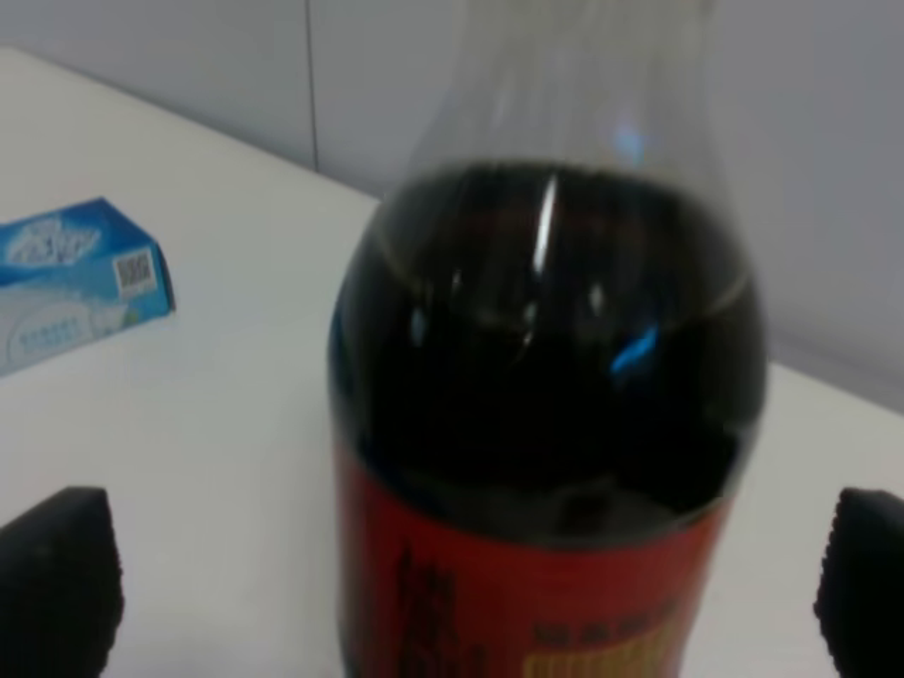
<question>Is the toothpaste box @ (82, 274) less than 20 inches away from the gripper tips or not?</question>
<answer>yes</answer>
